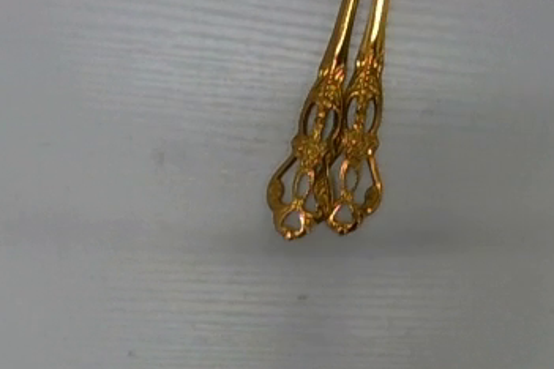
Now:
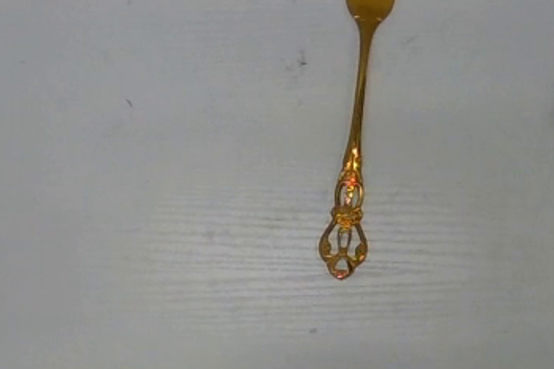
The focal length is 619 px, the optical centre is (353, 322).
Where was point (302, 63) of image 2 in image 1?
out of view
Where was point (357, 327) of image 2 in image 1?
[362, 295]
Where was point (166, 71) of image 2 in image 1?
out of view
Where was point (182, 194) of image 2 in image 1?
[117, 95]
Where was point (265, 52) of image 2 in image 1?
out of view
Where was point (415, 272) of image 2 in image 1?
[447, 226]
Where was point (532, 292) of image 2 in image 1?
out of view
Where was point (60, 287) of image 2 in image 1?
out of view
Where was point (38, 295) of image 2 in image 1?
out of view
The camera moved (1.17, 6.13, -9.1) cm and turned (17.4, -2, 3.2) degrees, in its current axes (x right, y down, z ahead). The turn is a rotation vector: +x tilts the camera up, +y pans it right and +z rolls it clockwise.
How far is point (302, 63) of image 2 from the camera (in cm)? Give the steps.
Match in image 1: out of view, so can't triangulate
Depth by eye ≈ 33.0 cm
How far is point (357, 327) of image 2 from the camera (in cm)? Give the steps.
Match in image 1: (362, 295)
Lens distortion: small
With the camera's turn undone = (362, 295) rotated by (-17.4, 2, -3.2) degrees = (388, 486)
Parallax in y = 486 - 327 = 159 px
Pixels from centre = 486 - 322 = 164 px
Depth = (focal length · move down - pixels from centre · move ahead) / parallax = (619 · 6.13 - 164 · (-9.1)) / 159 = (3794.47 - (-1492.4)) / 159 = 5286.87 / 159 = 33.3 cm
